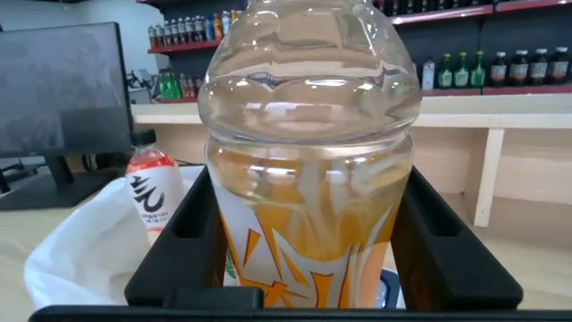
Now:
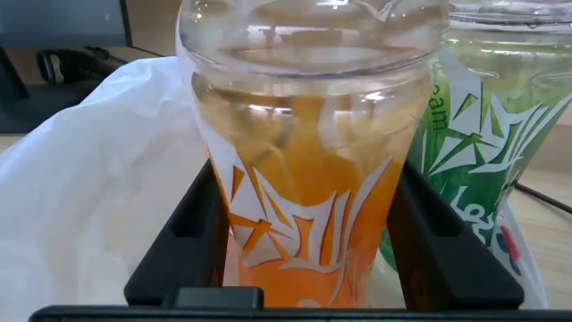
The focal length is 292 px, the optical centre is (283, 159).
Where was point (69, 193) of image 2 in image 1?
[82, 234]
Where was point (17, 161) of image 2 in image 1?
[65, 222]
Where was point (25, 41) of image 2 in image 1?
[76, 151]
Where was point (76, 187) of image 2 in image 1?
[85, 232]
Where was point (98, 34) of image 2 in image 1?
[116, 145]
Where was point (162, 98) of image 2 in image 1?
[125, 194]
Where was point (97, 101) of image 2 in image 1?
[97, 197]
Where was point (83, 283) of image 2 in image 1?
[84, 272]
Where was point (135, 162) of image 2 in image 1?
[113, 221]
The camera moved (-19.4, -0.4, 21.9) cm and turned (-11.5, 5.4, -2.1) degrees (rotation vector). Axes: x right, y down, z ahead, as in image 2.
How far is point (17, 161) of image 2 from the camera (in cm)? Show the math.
Match in image 1: (65, 222)
Lens distortion: small
Without the rotation = (65, 222) rotated by (11.5, -5.4, 2.1) degrees = (23, 156)
Shift in x = 23 − 17 = 6 px, too small to triangulate
Depth ≈ 12.6 cm
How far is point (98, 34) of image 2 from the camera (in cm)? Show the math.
Match in image 1: (116, 145)
Lens distortion: small
Without the rotation = (116, 145) rotated by (11.5, -5.4, 2.1) degrees = (72, 75)
Shift in y = 75 − 34 = 41 px
Pixels from centre = 75 − 159 = -84 px
Depth = (focal length × move down − pixels from centre × move ahead) ÷ shift = (292 × (-0.4) − (-84) × 21.9) ÷ 41 = (-116.8 − (-1839.6)) ÷ 41 = 1722.8 ÷ 41 = 42.0 cm
